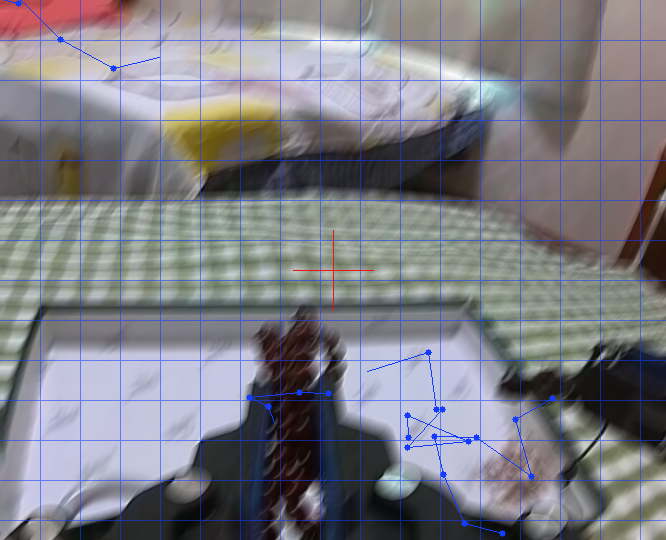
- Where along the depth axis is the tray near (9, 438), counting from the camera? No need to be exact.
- roughly 8 in
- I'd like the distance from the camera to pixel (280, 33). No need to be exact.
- roughly 73 in
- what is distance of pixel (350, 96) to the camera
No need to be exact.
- roughly 41 in
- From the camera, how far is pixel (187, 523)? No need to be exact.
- roughly 3 in
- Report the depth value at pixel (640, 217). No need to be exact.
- roughly 60 in
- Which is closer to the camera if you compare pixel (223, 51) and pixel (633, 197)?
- pixel (223, 51)
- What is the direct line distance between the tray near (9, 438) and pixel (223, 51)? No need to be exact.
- roughly 47 in
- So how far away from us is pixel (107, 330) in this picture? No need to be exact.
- roughly 12 in
